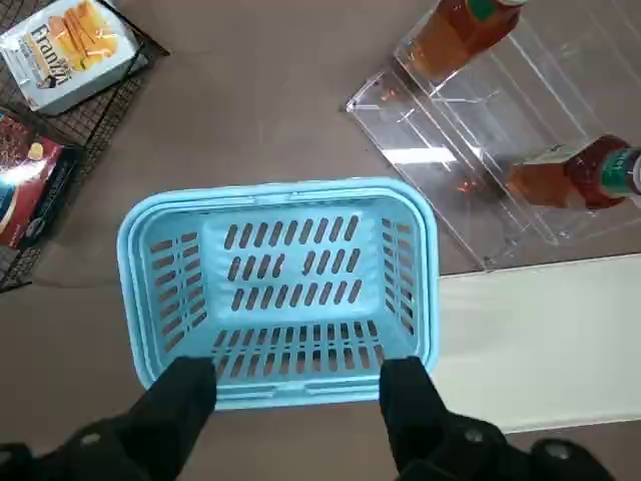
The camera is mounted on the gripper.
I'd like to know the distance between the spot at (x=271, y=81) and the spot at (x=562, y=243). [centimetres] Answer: ~48.2 centimetres
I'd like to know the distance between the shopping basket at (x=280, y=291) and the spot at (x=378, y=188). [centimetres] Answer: ~26.0 centimetres
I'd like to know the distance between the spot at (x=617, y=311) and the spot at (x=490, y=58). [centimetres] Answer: ~42.3 centimetres
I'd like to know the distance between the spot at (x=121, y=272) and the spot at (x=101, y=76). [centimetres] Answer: ~27.5 centimetres
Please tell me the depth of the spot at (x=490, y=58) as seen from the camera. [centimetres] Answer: ~53.1 centimetres
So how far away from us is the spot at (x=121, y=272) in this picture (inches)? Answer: ~15.3 inches
